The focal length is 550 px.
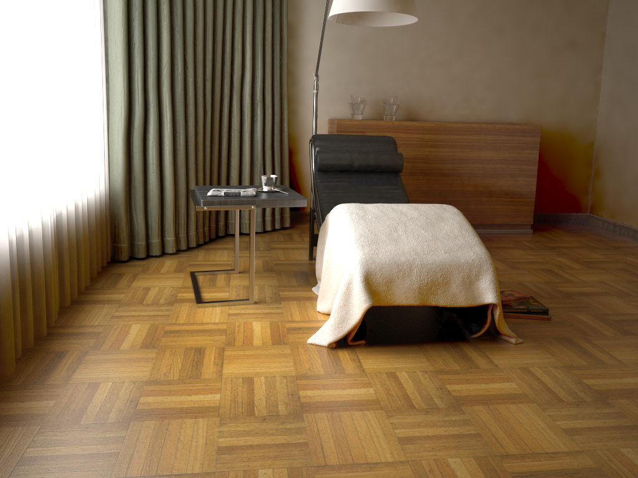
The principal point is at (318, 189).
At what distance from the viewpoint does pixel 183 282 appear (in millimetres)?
3014

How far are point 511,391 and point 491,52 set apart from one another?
349 centimetres

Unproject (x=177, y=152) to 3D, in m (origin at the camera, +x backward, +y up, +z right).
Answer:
(-3.54, 0.24, -0.91)

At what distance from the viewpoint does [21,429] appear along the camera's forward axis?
160 cm

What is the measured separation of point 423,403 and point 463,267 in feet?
2.07

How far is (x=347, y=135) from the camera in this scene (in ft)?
12.2

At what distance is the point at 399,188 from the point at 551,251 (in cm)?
135

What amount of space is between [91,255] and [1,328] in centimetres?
110

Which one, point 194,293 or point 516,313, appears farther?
point 194,293

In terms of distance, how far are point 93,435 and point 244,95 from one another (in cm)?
283

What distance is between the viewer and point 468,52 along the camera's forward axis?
15.5 ft

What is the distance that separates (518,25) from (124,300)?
389cm

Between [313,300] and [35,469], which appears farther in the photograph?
[313,300]

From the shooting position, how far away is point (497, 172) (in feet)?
14.5

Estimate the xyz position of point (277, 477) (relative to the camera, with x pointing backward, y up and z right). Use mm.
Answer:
(-1429, -747, -108)

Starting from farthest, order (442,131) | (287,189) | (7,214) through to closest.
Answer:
(442,131) → (287,189) → (7,214)

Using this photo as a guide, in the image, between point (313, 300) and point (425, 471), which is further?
point (313, 300)

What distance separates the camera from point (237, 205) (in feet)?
8.58

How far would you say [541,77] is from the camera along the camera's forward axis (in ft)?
15.9

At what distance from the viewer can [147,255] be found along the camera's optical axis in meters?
3.54

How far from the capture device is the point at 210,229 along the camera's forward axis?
396 centimetres

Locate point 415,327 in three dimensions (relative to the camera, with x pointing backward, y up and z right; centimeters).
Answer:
(-247, -62, 43)

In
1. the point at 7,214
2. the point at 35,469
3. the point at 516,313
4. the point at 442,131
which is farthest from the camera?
the point at 442,131
